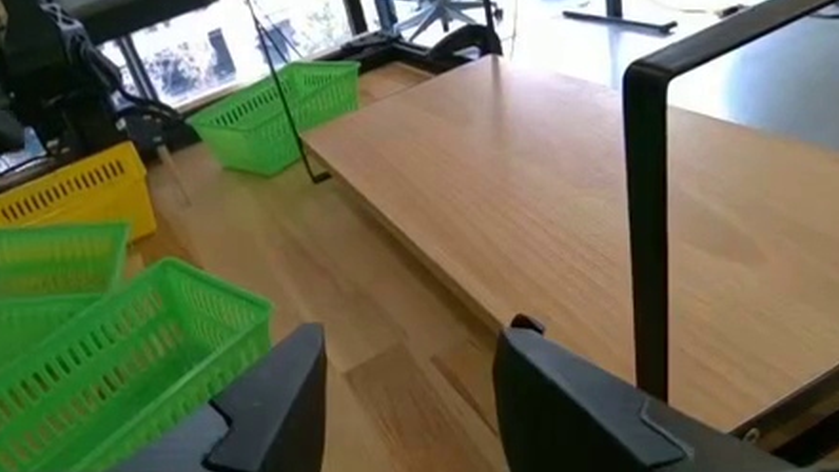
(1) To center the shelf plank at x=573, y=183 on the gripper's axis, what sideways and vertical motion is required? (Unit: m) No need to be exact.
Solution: Go 0.11 m right and 0.04 m down.
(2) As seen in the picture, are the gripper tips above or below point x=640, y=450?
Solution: The gripper tips appear above point x=640, y=450 in the picture.
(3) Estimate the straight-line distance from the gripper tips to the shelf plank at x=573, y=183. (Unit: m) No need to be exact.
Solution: 0.27 m in a straight line.
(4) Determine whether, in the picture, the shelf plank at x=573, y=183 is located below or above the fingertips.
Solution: The shelf plank at x=573, y=183 appears above the fingertips in the picture.
